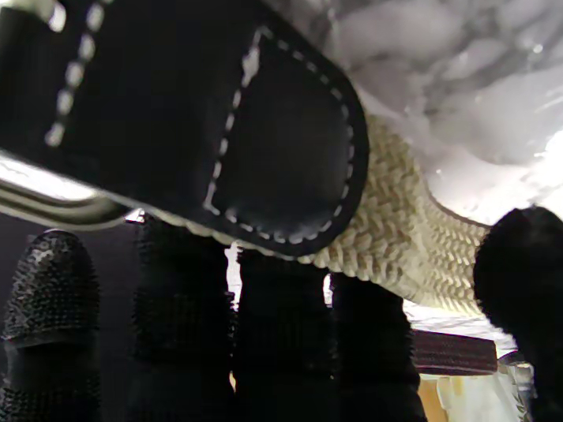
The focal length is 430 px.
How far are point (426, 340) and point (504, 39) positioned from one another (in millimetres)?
390

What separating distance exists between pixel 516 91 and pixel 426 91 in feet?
0.057

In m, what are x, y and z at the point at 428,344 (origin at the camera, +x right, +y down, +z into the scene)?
(0.143, 0.130, 0.418)

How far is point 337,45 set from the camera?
0.077 m

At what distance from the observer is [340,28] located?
0.074 meters

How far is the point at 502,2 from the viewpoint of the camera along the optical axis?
0.069 meters

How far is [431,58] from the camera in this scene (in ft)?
0.264

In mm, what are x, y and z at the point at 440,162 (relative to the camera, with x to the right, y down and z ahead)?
(41, -12, 115)

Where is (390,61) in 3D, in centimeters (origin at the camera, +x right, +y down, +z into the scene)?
(2.0, -2.7, 8.1)

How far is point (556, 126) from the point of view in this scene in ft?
0.322

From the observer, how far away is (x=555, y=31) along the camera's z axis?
7.4cm

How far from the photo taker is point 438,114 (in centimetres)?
9.6

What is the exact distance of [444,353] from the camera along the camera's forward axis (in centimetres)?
42.3

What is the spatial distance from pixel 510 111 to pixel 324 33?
0.047 m

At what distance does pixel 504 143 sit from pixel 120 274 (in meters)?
0.132

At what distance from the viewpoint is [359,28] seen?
2.91 inches

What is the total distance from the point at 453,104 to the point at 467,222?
5.8cm
